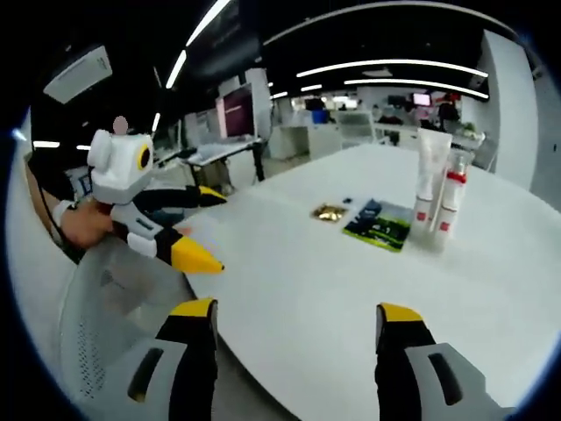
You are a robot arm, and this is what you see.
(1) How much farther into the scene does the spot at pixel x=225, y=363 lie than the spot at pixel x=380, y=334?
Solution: It's 8.0 cm deeper.
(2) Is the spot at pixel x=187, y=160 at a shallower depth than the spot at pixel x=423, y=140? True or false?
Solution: False.
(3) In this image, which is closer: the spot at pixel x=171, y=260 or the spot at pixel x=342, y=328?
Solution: The spot at pixel x=171, y=260, it seems.
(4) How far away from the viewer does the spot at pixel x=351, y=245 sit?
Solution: That's 29.7 cm.
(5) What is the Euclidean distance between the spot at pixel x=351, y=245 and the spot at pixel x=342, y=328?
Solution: It's about 14.9 cm.
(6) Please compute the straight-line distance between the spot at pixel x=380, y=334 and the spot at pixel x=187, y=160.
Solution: Somewhere around 78.1 cm.
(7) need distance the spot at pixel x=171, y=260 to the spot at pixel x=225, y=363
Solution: They're about 14.3 cm apart.
